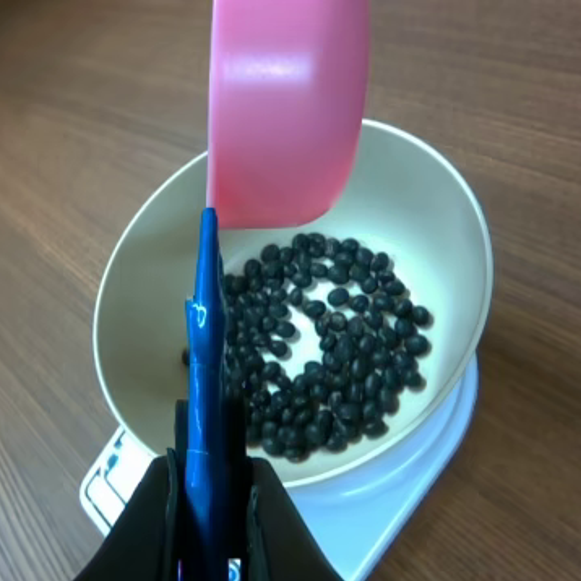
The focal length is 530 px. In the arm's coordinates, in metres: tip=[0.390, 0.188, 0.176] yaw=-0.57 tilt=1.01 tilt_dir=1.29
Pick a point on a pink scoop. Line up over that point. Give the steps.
Pink scoop: pixel (289, 43)
Going straight down, the gripper lands at: (370, 549)
Gap right in the image ≈ 0.026 m, after correcting for the viewing angle (in raw pixels, the point is left of the landing spot)
Gap up in the image ≈ 0.083 m
Image right, in the arm's axes = (cos(yaw), sin(yaw)) = (cos(-0.57), sin(-0.57)) = (0.842, -0.540)
Image up, in the arm's axes = (-sin(yaw), cos(yaw)) = (0.540, 0.842)
Move = gap right · image right + gap up · image up = 0.026 · (0.842, -0.540) + 0.083 · (0.540, 0.842) = (0.067, 0.056) m
Goal = tip + move = (0.390, 0.188) + (0.067, 0.056) = (0.457, 0.244) m
Length of the move = √(0.067² + 0.056²) = 0.087 m
Lined up before moving (within 0.02 m)? 0.087 ≥ 0.02, so no
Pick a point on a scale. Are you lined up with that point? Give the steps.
Scale: pixel (357, 505)
Going straight down, the gripper lands at: (370, 549)
Gap right in the image ≈ -0.004 m
Gap up in the image ≈ 0.017 m
Image right, in the arm's axes = (cos(yaw), sin(yaw)) = (cos(-0.57), sin(-0.57)) = (0.842, -0.540)
Image up, in the arm's axes = (-sin(yaw), cos(yaw)) = (0.540, 0.842)
Move = gap right · image right + gap up · image up = -0.004 · (0.842, -0.540) + 0.017 · (0.540, 0.842) = (0.006, 0.016) m
Goal = tip + move = (0.390, 0.188) + (0.006, 0.016) = (0.396, 0.204) m
Length of the move = √(0.006² + 0.016²) = 0.017 m
Lined up (within 0.02 m)? 0.017 < 0.02, so yes
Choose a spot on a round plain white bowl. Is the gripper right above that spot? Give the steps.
Round plain white bowl: pixel (408, 210)
Going straight down, the gripper lands at: (370, 549)
Gap right in the image ≈ 0.043 m
Gap up in the image ≈ 0.135 m
Image right, in the arm's axes = (cos(yaw), sin(yaw)) = (cos(-0.57), sin(-0.57)) = (0.842, -0.540)
Image up, in the arm's axes = (-sin(yaw), cos(yaw)) = (0.540, 0.842)
Move = gap right · image right + gap up · image up = 0.043 · (0.842, -0.540) + 0.135 · (0.540, 0.842) = (0.109, 0.090) m
Goal = tip + move = (0.390, 0.188) + (0.109, 0.090) = (0.499, 0.278) m
Length of the move = √(0.109² + 0.090²) = 0.141 m
Lined up (within 0.02 m)? 0.141 ≥ 0.02, so no
